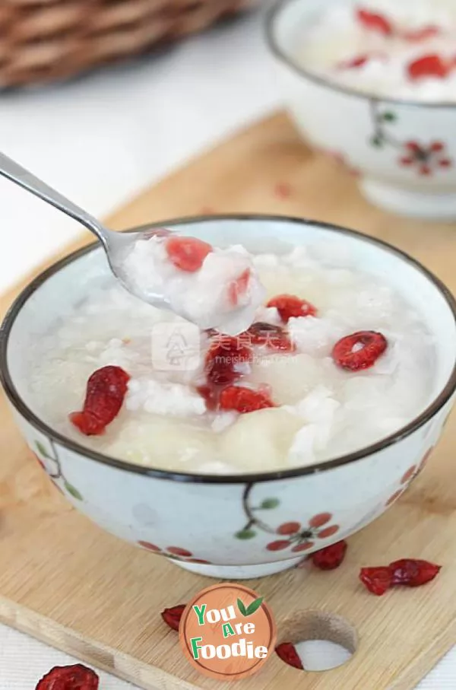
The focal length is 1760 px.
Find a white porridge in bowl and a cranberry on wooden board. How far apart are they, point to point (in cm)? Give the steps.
White porridge in bowl: pixel (241, 381), depth ~ 44.1 cm
Cranberry on wooden board: pixel (398, 575), depth ~ 44.3 cm
Offset across the image ~ 6.3 cm
Depth offset = 44.3 - 44.1 = 0.2 cm
Distance = sqrt(offset across the image**2 + depth offset**2) = sqrt(6.3**2 + 0.2**2) = 6.3 cm
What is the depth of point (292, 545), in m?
0.420
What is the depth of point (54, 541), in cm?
46.2
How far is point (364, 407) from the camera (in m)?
0.429
